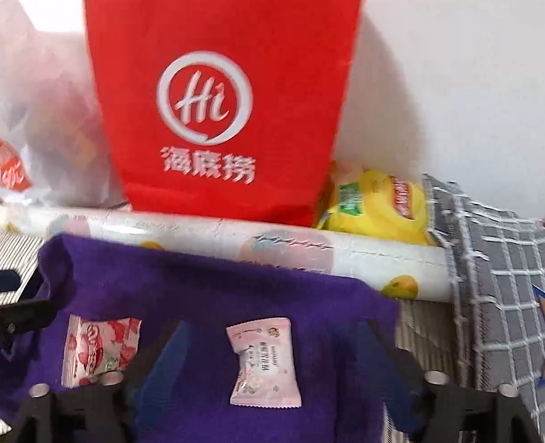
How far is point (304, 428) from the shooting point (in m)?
0.16

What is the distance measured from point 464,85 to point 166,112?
0.33 meters

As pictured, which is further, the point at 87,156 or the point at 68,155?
the point at 87,156

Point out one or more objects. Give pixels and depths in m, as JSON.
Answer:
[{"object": "yellow pack", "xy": [378, 207], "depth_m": 0.295}, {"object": "grey checked fabric", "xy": [503, 279], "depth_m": 0.227}, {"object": "pink packet", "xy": [263, 362], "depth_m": 0.191}]

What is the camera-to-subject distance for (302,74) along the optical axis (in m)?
0.18

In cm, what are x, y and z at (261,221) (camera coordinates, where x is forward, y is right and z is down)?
(28.3, -1.1, 0.0)

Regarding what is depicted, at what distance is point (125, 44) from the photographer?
17.2 cm

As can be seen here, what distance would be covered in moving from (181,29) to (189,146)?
0.11 meters

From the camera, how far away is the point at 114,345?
18.0cm

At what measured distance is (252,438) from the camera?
156mm

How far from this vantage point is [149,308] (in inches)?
8.89

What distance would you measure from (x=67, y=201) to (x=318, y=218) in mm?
303

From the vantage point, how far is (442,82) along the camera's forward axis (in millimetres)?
249

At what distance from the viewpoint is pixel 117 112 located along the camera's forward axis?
8.72 inches

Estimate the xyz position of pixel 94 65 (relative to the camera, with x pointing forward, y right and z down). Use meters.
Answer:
(0.184, -0.161, -0.149)

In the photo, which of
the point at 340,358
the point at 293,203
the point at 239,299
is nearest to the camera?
the point at 340,358

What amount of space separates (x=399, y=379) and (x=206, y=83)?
0.22 metres

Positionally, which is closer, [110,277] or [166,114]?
[166,114]
